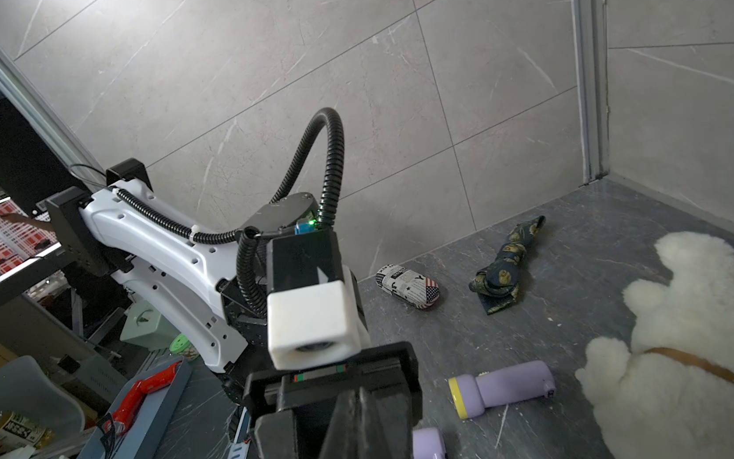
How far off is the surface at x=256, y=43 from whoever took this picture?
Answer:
0.562 m
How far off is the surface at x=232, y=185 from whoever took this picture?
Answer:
0.674 m
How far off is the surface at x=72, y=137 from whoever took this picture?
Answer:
0.611 m
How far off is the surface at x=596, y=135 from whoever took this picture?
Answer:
0.645 m
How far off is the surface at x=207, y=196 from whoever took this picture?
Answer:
0.681 m
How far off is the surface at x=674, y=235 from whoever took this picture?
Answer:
0.322 m
